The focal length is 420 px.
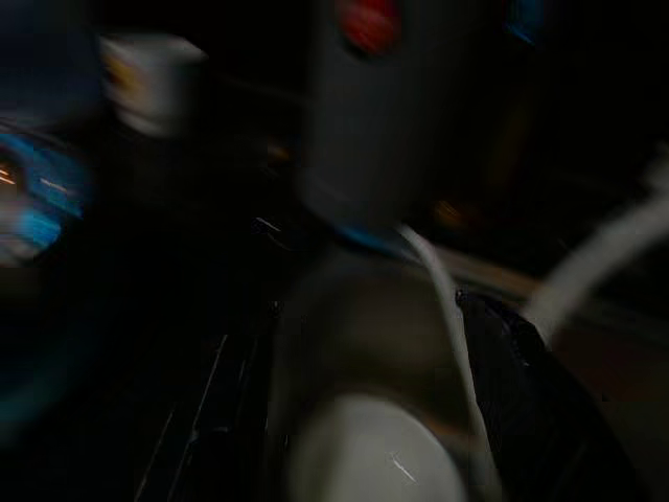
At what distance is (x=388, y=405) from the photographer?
0.385 meters

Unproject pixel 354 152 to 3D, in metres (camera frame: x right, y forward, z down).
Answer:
(0.016, 0.320, -0.071)

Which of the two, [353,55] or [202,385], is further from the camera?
[353,55]

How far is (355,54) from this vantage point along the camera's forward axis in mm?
279

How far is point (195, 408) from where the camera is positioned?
0.069 meters

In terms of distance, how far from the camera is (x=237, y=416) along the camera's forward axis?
6.7 centimetres

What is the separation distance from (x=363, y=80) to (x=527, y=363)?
25.0 cm

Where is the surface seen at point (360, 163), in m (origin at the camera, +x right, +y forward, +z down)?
(0.020, 0.323, -0.063)

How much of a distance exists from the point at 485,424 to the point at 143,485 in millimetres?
66

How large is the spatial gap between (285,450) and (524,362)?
32.0 cm

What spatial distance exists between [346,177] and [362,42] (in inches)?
3.90

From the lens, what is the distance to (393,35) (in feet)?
0.861

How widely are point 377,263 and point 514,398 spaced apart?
0.307 m

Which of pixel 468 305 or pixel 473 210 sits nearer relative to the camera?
pixel 468 305

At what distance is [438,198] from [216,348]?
306mm

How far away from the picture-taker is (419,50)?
266 mm

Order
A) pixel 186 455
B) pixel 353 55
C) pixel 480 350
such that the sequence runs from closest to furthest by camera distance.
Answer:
pixel 186 455 → pixel 480 350 → pixel 353 55

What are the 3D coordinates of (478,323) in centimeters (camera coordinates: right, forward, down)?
(3.4, 10.0, 1.9)

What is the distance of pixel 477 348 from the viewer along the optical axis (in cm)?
9.9

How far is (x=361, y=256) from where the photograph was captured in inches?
15.22

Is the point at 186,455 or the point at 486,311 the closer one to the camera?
the point at 186,455

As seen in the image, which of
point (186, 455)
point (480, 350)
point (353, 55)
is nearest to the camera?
point (186, 455)

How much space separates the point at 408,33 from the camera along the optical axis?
260 mm
